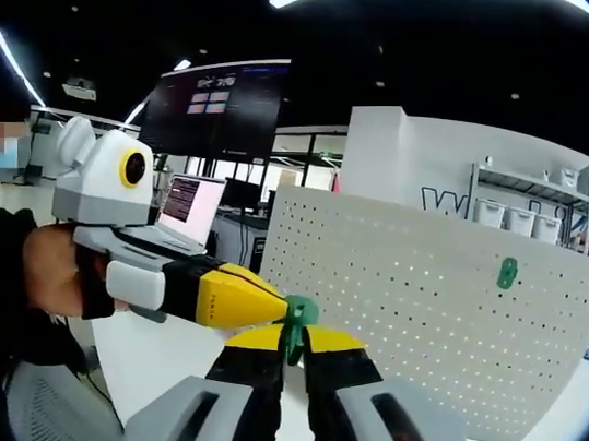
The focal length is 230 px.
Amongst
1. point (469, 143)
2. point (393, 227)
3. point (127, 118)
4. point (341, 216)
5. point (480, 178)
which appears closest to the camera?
point (393, 227)

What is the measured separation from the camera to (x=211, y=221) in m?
0.714

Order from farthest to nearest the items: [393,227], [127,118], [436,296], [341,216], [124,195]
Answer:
[127,118] > [341,216] > [393,227] > [436,296] > [124,195]

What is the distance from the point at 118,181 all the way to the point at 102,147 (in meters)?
0.025

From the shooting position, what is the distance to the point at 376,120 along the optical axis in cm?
268.3

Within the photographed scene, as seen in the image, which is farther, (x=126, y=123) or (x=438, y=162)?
(x=126, y=123)

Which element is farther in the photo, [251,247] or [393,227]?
[251,247]

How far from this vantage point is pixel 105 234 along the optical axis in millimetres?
103

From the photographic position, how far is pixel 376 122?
2.679 meters

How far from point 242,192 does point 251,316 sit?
9.800 feet

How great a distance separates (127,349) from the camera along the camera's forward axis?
1.011ft

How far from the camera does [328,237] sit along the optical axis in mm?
418

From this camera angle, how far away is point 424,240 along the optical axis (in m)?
0.305

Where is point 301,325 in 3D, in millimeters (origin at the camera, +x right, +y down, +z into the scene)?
(4, 58, 119)

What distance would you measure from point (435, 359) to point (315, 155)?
4067 millimetres

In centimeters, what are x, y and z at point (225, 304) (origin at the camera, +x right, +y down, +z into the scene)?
(-3.2, 4.0, 10.2)

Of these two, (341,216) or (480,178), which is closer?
(341,216)

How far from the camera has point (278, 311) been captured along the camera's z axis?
0.117m

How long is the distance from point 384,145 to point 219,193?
2.454 m

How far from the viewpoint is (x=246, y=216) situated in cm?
292.8

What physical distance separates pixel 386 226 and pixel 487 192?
259.8 cm

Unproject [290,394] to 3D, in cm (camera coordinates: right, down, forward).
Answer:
(-0.6, 31.9, 33.6)

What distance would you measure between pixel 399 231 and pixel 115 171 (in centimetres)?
35.7
